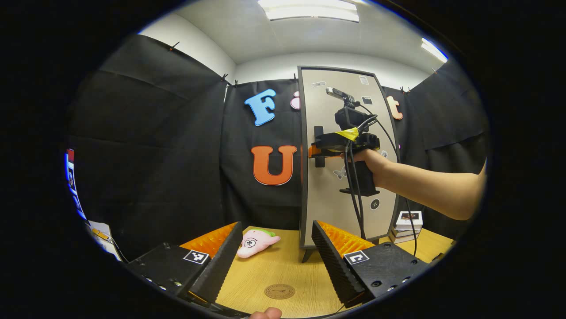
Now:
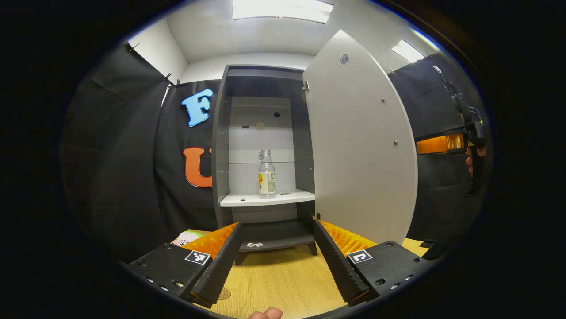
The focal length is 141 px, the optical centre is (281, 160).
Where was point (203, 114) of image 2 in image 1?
[269, 114]
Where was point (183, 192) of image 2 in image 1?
[250, 189]
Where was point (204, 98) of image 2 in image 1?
[268, 98]
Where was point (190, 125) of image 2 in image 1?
[256, 124]
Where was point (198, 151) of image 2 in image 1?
[266, 150]
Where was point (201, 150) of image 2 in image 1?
[270, 149]
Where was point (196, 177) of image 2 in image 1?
[264, 175]
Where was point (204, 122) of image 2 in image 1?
[271, 122]
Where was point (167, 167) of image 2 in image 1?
[233, 165]
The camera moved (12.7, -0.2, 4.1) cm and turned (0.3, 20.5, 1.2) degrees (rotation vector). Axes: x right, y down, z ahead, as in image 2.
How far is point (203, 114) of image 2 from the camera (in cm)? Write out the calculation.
Same point in image 1: (269, 114)
Lens distortion: too large to triangulate
Depth by eye ≈ 86.4 cm
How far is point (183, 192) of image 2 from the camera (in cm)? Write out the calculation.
Same point in image 1: (250, 189)
Lens distortion: too large to triangulate
Depth by eye ≈ 74.3 cm
